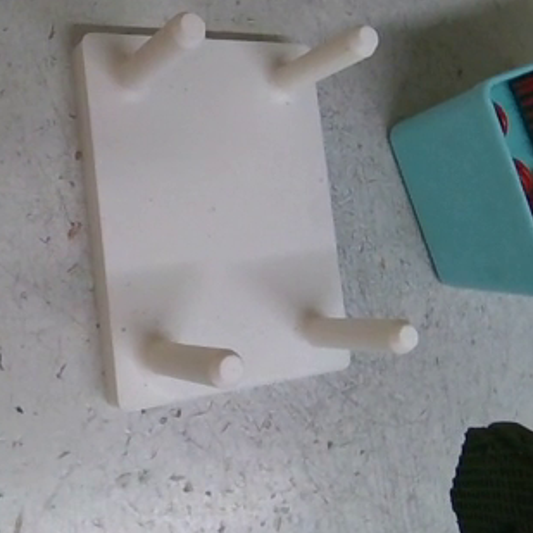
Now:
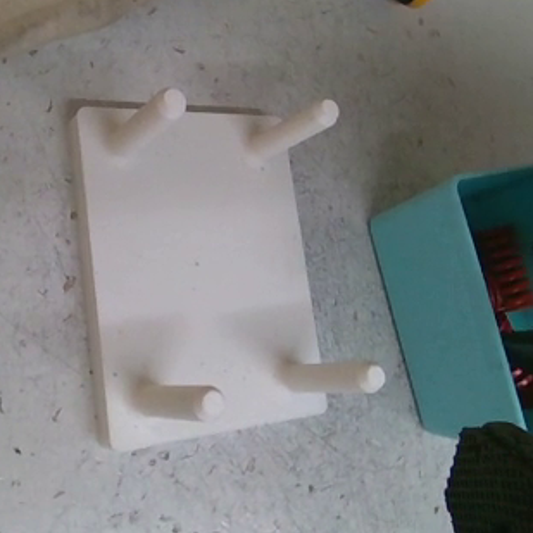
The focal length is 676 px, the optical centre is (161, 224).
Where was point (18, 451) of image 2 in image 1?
[19, 409]
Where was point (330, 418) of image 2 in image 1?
[352, 372]
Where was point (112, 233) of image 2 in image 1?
[121, 176]
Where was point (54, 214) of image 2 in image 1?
[57, 154]
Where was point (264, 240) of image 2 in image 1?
[288, 183]
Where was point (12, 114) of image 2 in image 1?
[10, 41]
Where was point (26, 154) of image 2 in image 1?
[26, 86]
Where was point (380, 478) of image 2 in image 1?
[402, 433]
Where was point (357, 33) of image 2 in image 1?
out of view
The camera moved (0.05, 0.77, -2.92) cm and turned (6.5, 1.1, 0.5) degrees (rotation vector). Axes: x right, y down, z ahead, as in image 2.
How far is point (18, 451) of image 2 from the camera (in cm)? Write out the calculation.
Match in image 1: (19, 409)
Lens distortion: small
Corrected for the turn = (19, 409) rotated by (-6.5, -1.1, -0.5) degrees = (2, 497)
Disparity in y = 497 - 451 = 46 px
Pixels from centre = 497 - 224 = 273 px
Depth = (focal length × move down - pixels from centre × move ahead) / disparity = (676 × 0.77 - 273 × (-2.92)) / 46 = (520.52 - (-797.16)) / 46 = 1317.68 / 46 = 28.6 cm
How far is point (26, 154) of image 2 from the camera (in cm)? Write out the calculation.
Match in image 1: (26, 86)
Lens distortion: small
Corrected for the turn = (26, 86) rotated by (-6.5, -1.1, -0.5) degrees = (14, 165)
Disparity in x = 14 - 26 = -12 px
Pixels from centre = 14 - 161 = -147 px
Depth = (focal length × move right - pixels from centre × move ahead) / disparity = (676 × 0.05 - (-147) × (-2.92)) / (-12) = (33.8 - 429.24) / (-12) = -395.44 / (-12) = 33.0 cm
